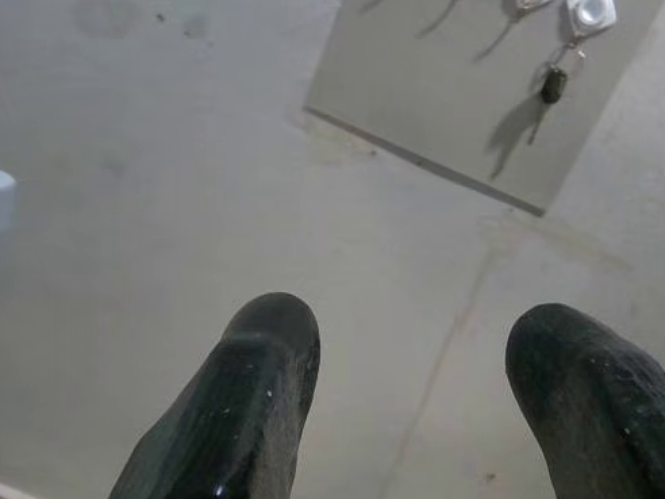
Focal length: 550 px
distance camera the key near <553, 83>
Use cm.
55.3 cm
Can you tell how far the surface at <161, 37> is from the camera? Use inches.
25.2 in
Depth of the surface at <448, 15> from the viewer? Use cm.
56.8 cm
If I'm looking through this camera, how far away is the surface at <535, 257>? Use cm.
62.6 cm
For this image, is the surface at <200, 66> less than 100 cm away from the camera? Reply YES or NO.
YES
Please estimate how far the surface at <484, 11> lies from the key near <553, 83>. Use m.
0.101 m
